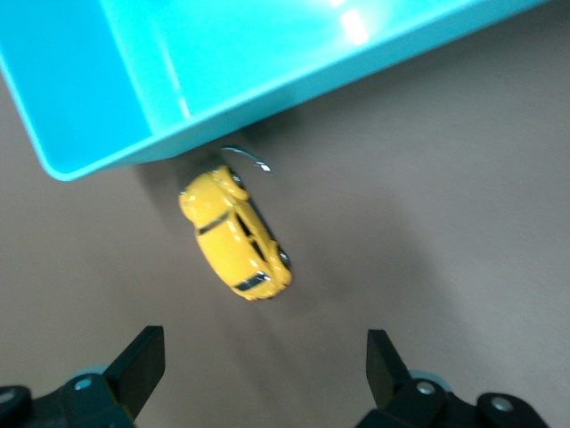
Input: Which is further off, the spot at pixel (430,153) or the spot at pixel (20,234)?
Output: The spot at pixel (20,234)
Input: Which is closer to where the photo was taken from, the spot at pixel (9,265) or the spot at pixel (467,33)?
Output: The spot at pixel (467,33)
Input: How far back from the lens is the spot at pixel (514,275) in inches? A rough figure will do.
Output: 10 inches
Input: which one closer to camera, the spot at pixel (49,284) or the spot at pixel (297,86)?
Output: The spot at pixel (297,86)
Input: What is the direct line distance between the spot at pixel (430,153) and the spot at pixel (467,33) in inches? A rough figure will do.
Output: 3 inches
